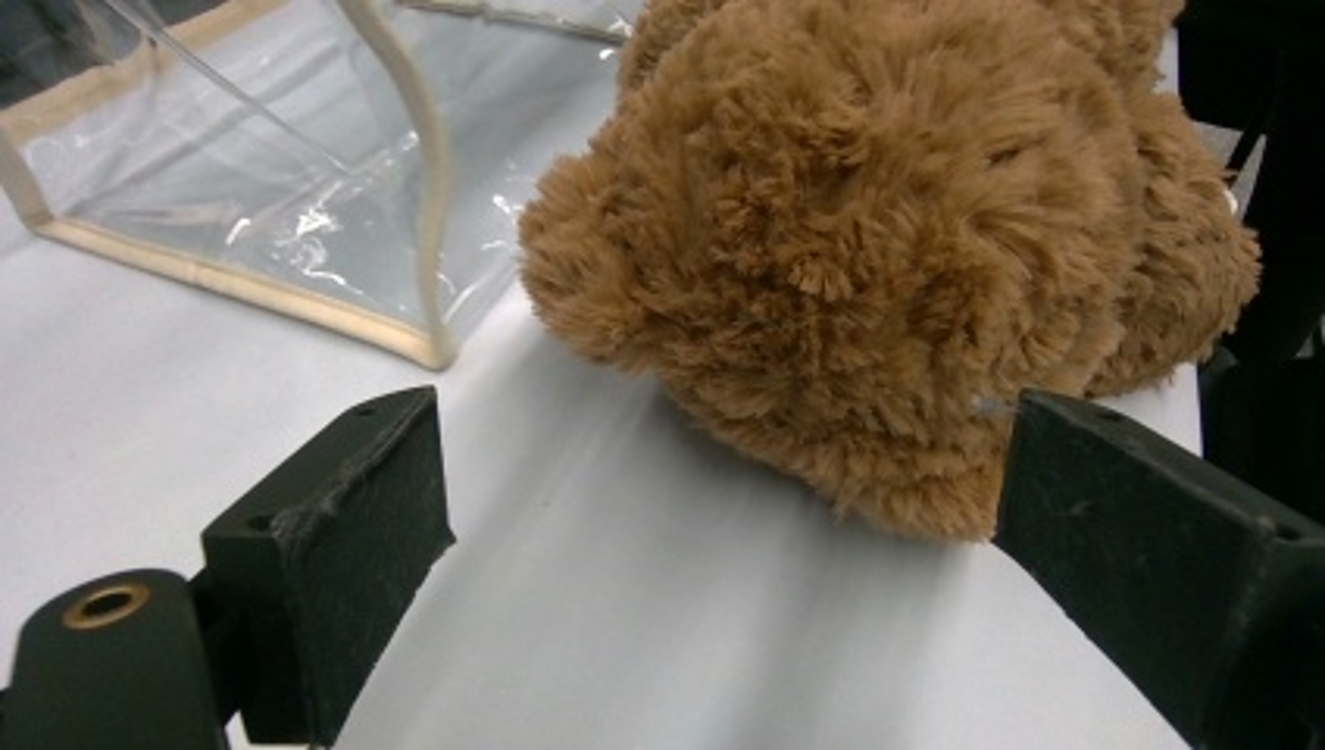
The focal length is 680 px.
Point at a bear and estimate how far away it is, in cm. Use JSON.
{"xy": [845, 235], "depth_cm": 12.2}
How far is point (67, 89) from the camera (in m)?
0.361
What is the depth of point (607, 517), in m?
0.205
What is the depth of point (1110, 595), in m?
0.080
